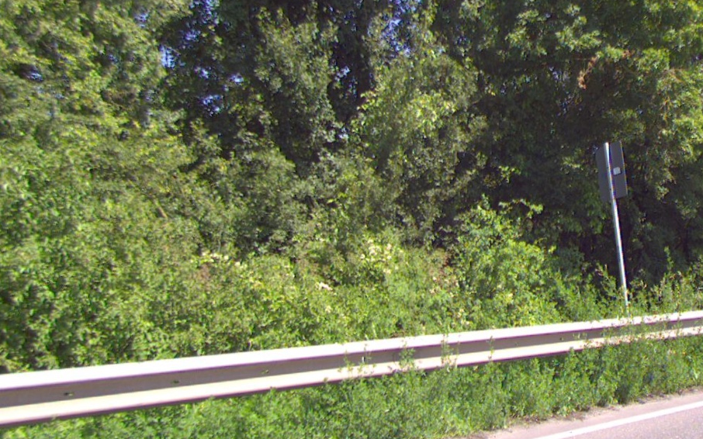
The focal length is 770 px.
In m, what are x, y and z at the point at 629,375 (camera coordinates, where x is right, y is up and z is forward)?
(2.85, -1.54, 7.56)

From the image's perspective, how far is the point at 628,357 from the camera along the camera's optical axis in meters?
7.71

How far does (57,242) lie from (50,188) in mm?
474

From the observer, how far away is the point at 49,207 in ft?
23.0

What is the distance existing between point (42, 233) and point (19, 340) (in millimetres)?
904

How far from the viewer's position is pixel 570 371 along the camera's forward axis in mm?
8126

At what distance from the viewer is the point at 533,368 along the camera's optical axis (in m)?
6.95

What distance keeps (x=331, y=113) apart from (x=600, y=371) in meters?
6.11

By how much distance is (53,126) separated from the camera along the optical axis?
8593 millimetres

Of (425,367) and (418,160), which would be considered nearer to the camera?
(425,367)

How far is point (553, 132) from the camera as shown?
12943mm

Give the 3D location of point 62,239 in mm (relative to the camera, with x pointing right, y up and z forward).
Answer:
(-2578, -181, 7324)

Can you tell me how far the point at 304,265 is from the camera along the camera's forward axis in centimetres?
981

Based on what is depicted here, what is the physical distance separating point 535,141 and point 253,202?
525 centimetres

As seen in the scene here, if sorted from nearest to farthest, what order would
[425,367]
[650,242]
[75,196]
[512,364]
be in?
[425,367]
[512,364]
[75,196]
[650,242]

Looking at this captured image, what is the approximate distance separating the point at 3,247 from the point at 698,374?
707cm

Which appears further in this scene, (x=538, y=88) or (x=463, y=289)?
(x=538, y=88)

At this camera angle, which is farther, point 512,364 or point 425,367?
point 512,364

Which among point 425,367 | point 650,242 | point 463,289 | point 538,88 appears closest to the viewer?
point 425,367

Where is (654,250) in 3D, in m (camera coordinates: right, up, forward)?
(6.14, -0.59, 14.98)

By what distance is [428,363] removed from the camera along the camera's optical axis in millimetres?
6473

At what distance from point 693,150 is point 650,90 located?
364cm

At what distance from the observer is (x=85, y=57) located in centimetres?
981
